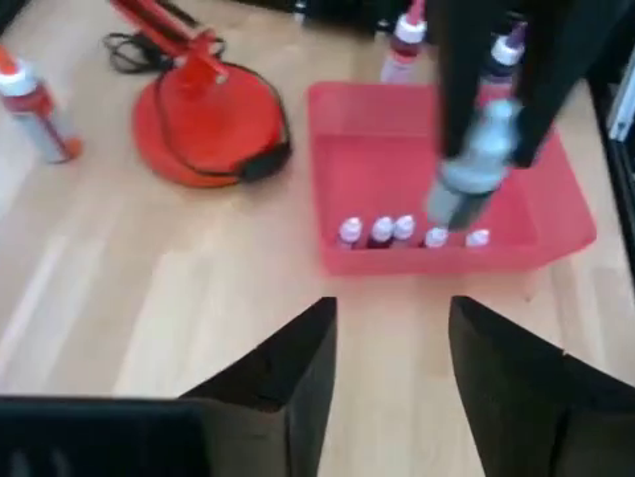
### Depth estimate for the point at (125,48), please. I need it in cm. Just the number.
49.4

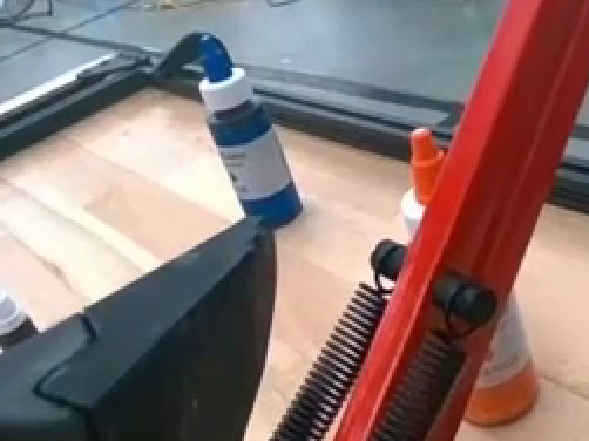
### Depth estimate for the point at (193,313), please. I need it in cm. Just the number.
8.2

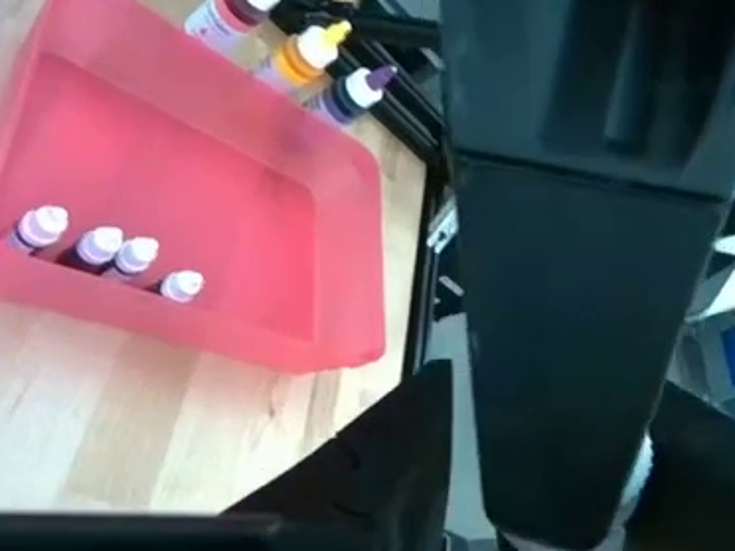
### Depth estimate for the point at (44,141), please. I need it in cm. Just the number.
40.7

